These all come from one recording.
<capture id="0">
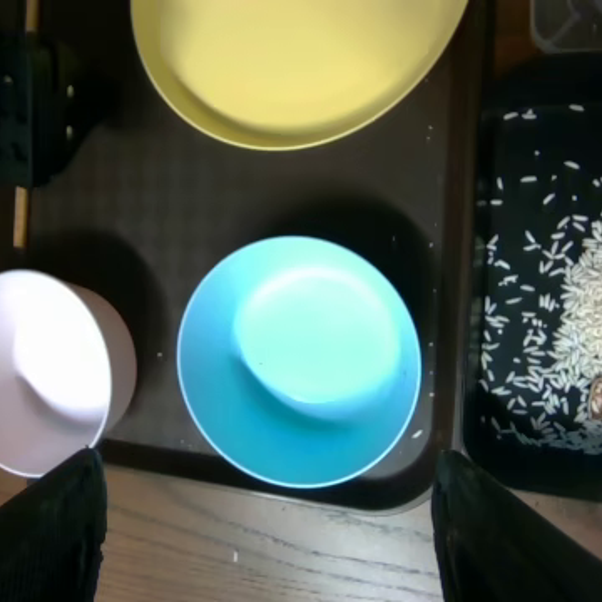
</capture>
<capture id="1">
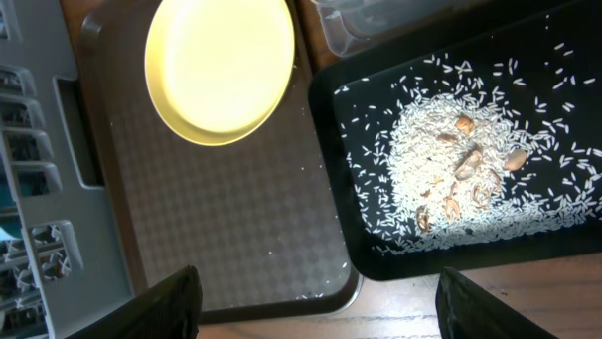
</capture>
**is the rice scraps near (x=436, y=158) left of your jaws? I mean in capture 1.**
No

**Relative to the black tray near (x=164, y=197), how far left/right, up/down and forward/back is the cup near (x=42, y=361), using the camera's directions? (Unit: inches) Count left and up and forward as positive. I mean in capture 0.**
(+3.5, -4.1, +1.3)

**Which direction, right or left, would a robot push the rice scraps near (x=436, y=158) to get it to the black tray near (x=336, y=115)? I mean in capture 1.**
left

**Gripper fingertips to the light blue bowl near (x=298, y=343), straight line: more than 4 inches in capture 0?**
Yes

